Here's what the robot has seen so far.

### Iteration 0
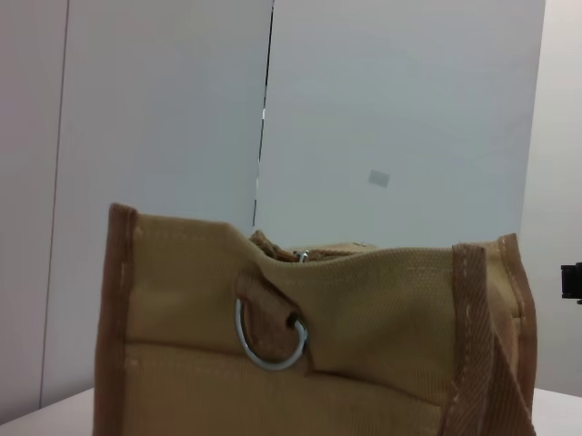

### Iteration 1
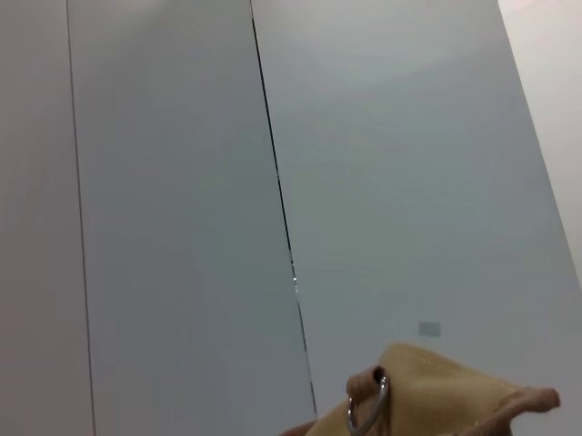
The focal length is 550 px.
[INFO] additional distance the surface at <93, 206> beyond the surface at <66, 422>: 9.5 cm.
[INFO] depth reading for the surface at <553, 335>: 69.4 cm.
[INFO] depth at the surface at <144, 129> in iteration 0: 64.5 cm.
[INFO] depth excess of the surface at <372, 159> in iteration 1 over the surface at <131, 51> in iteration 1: 11.9 cm.
